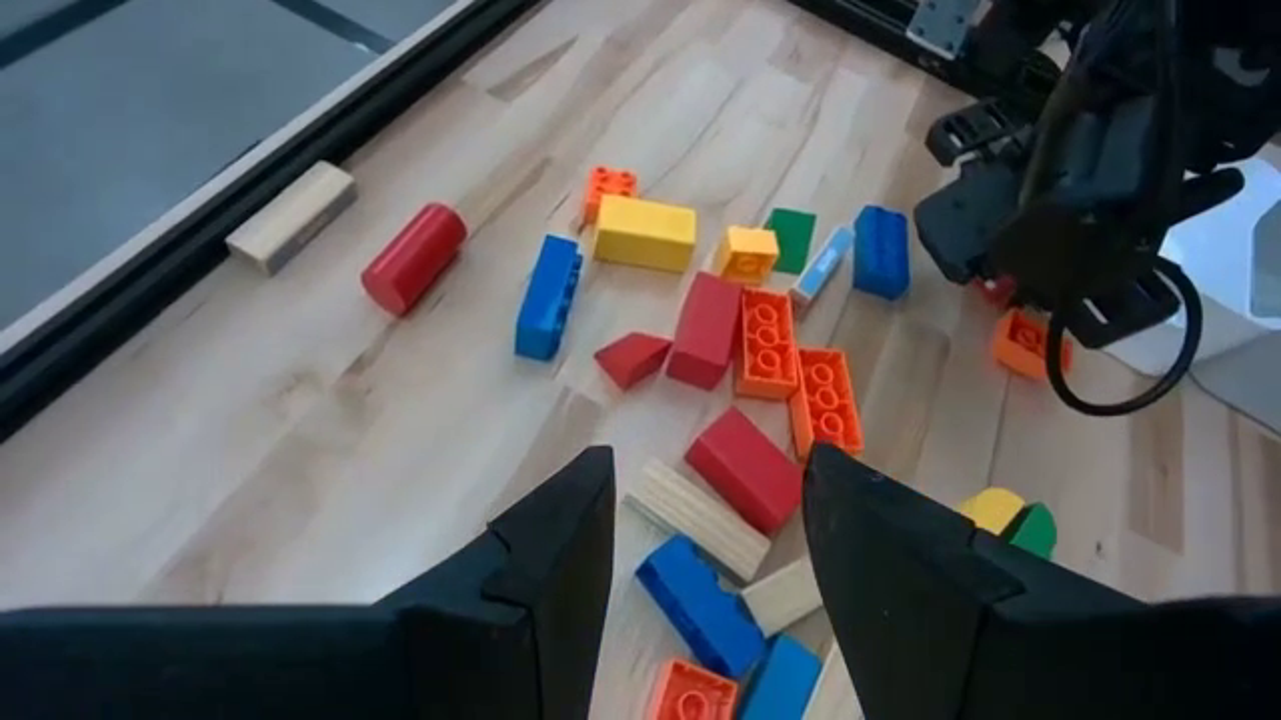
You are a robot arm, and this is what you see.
Question: Quick check: width of the blue brick at (723,637)?
Answer: 2.8 centimeters

Question: Quick check: width of the wooden block at (309,203)?
Answer: 2.9 centimeters

Question: Quick check: width of the red block at (735,459)?
Answer: 3.8 centimeters

Question: length the red block at (735,459) please
Answer: 5.9 centimeters

Question: Quick question, how long is the blue brick at (723,637)?
Answer: 6.5 centimeters

Question: Next: overall length of the wooden block at (309,203).
Answer: 7.6 centimeters

Question: Which has more distance from the camera: the blue brick at (723,637) or the red block at (735,459)?
Answer: the red block

Question: the depth at the wooden block at (309,203)?
Answer: 36.8 centimeters

